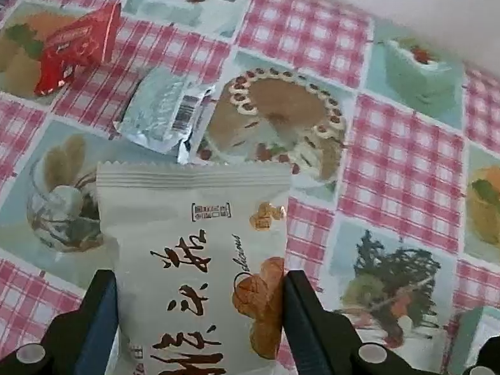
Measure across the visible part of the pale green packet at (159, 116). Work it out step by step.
Real size ≈ 6.2 cm
Opposite edges: (148, 148), (176, 74)
Apparent size = √((176 - 148)² + (148 - 74)²) = 79 px
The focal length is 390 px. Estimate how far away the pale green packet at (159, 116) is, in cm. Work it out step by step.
Depth = focal length × real size / apparent size = 390 × 6.2 / 79 = 30.6 cm
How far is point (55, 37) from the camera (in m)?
0.29
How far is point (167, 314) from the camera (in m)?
0.11
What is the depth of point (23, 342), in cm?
22.8
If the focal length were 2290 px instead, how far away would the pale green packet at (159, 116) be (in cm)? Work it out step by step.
Depth = focal length × real size / apparent size = 2290 × 6.2 / 79 = 179.7 cm
